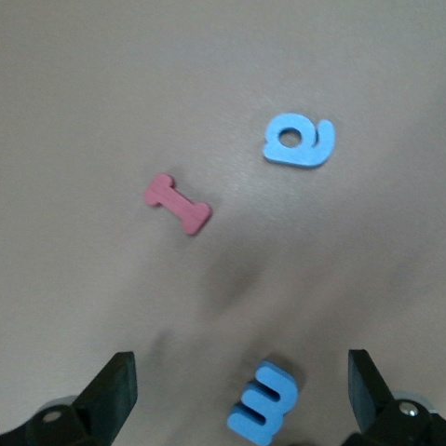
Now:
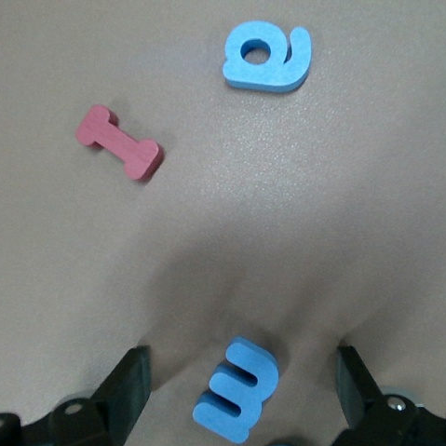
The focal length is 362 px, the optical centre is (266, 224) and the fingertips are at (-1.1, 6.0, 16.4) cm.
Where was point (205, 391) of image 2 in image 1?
[237, 404]
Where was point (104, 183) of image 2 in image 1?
[162, 234]
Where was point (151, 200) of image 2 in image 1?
[199, 249]
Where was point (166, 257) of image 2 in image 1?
[209, 295]
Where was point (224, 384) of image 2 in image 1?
[254, 399]
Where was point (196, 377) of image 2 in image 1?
[230, 392]
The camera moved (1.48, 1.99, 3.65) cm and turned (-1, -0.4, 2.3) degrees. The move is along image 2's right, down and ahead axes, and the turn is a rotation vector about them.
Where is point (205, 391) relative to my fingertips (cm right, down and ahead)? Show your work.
Same point in image 1: (237, 404)
Lens distortion: small
With the camera's turn undone = (237, 404) rotated by (1, 0.4, -2.3) degrees = (247, 397)
Shift in x = 247 - 205 = 42 px
Pixels from centre = 247 - 266 = -19 px
Depth = (focal length × move right - pixels from centre × move ahead) / shift = (362 × 1.48 - (-19) × 3.65) / 42 = (535.76 - (-69.35)) / 42 = 605.11 / 42 = 14.4 cm
Right of the camera = (x - centre x) × depth / focal length = (205 - 266) × 14.4 / 362 = -2.4 cm
Down from the camera = (y - centre y) × depth / focal length = (391 - 224) × 14.4 / 362 = 6.6 cm
Offset = (right, down, depth) - fingertips = (-2.4, 6.6, 14.4) - (-1.1, 6.0, 16.4) = (-1.3, 0.6, -2.0) cm
Between the fingers? yes
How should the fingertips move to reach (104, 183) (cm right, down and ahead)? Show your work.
Same point in image 1: (162, 234)
Lens distortion: small
With the camera's turn undone = (162, 234) rotated by (1, 0.4, -2.3) degrees = (165, 232)
Shift in x = 165 - 104 = 61 px
Pixels from centre = 165 - 266 = -101 px
Depth = (focal length × move right - pixels from centre × move ahead) / shift = (362 × 1.48 - (-101) × 3.65) / 61 = (535.76 - (-368.65)) / 61 = 904.41 / 61 = 14.8 cm
Right of the camera = (x - centre x) × depth / focal length = (104 - 266) × 14.8 / 362 = -6.6 cm
Down from the camera = (y - centre y) × depth / focal length = (183 - 224) × 14.8 / 362 = -1.7 cm
Offset = (right, down, depth) - fingertips = (-6.6, -1.7, 14.8) - (-1.1, 6.0, 16.4) = (-5.5, -7.7, -1.6) cm
Between the fingers? no
